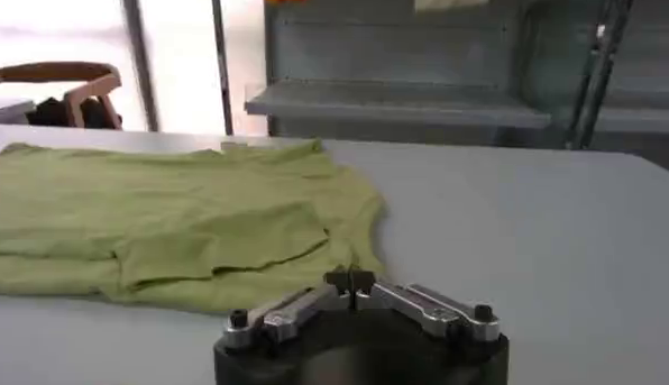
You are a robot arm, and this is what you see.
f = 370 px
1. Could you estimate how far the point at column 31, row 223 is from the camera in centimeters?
~35.8 cm.
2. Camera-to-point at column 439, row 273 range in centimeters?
~29.7 cm.
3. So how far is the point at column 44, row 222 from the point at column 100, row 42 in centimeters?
~178.8 cm.
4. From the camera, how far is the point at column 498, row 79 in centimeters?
~138.1 cm.
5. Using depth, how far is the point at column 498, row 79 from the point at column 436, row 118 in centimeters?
~47.1 cm.
